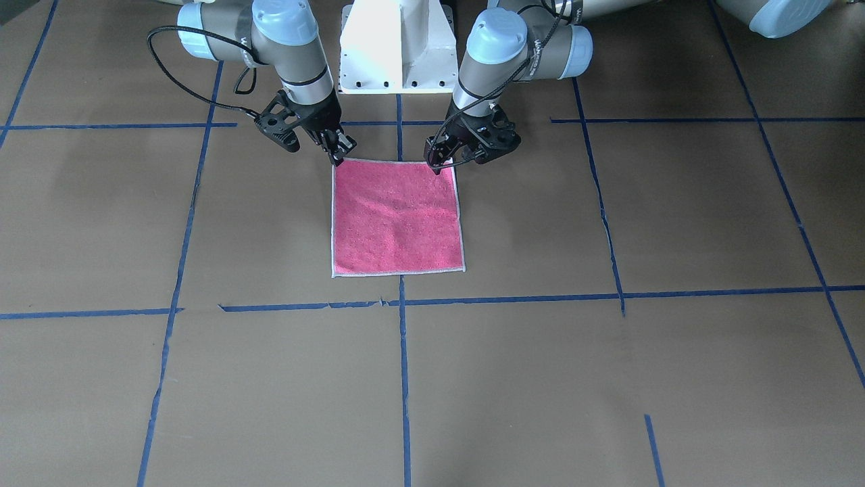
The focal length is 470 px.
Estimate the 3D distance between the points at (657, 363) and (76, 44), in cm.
138.6
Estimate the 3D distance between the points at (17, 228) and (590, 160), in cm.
110.9
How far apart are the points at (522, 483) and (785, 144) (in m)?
0.914
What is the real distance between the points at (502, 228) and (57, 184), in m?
0.866
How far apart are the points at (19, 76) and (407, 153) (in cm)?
85.2
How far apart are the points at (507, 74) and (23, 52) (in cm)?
107.6
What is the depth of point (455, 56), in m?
1.067
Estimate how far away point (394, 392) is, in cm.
77.1
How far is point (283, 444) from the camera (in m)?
0.734
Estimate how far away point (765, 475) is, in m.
0.747
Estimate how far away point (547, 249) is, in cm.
89.0
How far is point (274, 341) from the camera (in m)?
0.801
